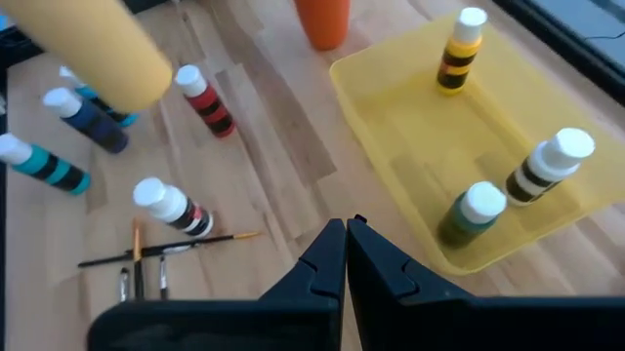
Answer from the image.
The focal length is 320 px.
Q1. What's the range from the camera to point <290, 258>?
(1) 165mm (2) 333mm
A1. (2)

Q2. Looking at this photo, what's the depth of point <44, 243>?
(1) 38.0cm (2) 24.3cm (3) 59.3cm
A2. (1)

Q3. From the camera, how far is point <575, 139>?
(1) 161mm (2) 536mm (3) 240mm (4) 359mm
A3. (3)

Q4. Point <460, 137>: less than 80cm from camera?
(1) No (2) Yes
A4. (2)

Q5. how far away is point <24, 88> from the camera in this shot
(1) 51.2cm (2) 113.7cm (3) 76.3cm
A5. (1)

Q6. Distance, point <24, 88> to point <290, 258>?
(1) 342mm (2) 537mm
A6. (2)

